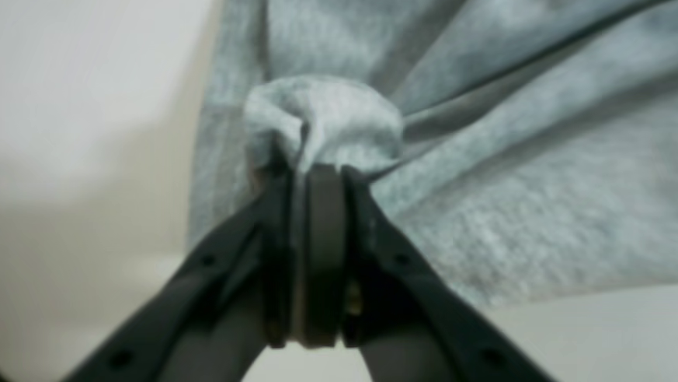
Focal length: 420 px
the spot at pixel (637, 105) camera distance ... 14.8 cm
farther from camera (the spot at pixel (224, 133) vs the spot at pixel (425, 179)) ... The spot at pixel (224, 133)
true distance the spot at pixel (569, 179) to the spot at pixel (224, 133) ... 14.3 cm
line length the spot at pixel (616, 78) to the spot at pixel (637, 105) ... 1.1 cm
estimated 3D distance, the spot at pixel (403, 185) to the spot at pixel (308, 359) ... 11.2 cm
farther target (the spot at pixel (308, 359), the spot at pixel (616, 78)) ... The spot at pixel (308, 359)
